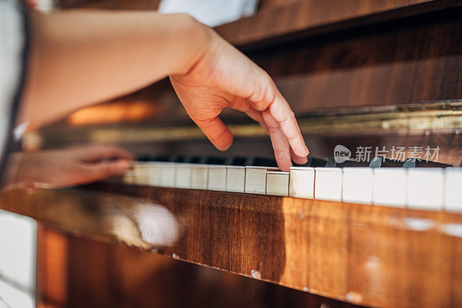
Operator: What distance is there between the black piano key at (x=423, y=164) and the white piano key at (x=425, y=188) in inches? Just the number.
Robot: 2.2
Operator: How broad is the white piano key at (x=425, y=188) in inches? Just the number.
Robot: 0.8
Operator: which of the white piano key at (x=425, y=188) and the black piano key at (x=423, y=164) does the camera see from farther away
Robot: black piano key
